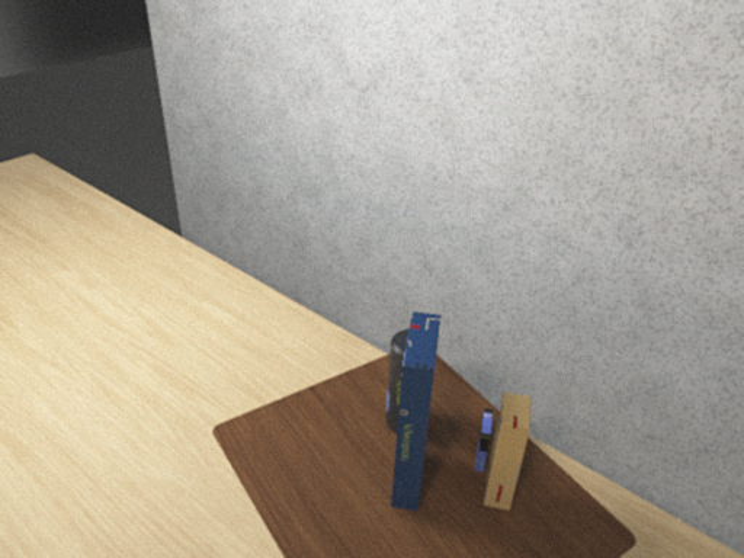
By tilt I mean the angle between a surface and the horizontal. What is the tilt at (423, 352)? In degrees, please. 0
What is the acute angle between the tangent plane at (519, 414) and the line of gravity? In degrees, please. 90
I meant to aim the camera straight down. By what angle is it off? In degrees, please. 56
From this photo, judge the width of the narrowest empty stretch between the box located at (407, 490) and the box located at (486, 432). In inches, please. 2.4
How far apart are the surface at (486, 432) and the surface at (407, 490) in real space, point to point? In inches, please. 4.3
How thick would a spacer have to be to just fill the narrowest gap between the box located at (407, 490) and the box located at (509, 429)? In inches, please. 2.8
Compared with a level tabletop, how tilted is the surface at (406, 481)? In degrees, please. 90
